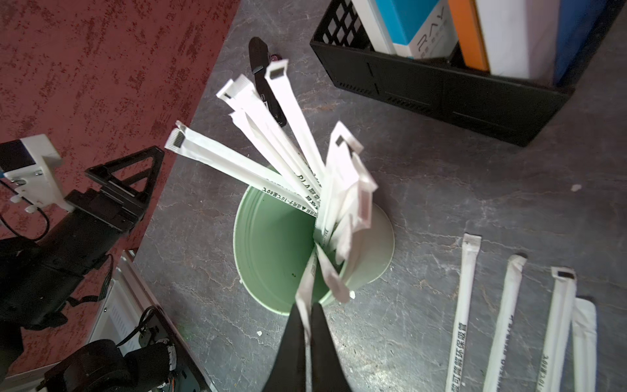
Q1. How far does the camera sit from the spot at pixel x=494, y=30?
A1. Maybe 14.7 cm.

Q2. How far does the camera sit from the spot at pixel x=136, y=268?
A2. Maybe 52.6 cm.

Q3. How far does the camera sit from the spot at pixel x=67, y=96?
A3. Maybe 41.2 cm.

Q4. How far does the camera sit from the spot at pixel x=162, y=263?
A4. Maybe 48.2 cm.

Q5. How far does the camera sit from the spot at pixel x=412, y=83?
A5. Maybe 23.6 cm.

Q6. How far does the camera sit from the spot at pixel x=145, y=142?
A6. Maybe 53.3 cm.

